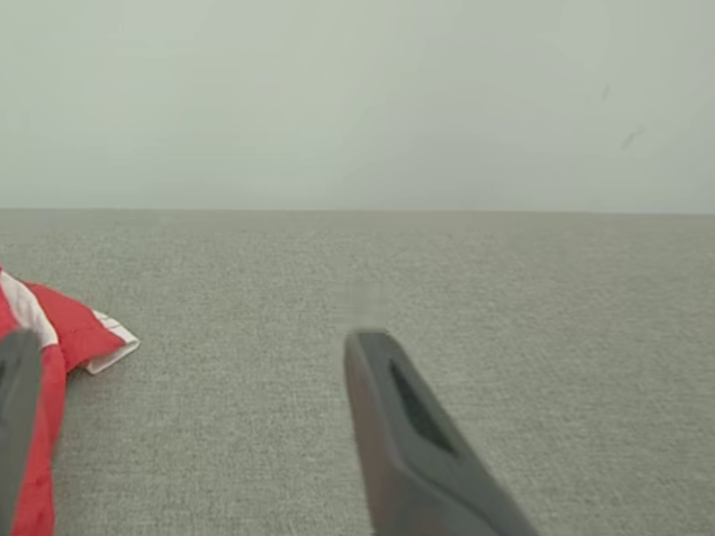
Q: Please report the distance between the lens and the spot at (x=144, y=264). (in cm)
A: ~36.7 cm.
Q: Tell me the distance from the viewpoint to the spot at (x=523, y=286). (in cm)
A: ~38.1 cm.
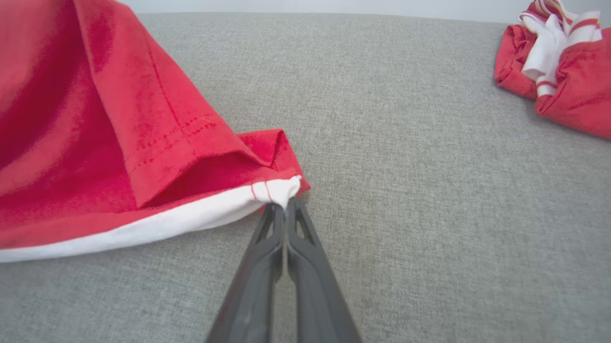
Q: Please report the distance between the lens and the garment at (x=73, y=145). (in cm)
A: ~10.1 cm.
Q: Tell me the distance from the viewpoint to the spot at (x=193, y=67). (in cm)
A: ~19.9 cm.
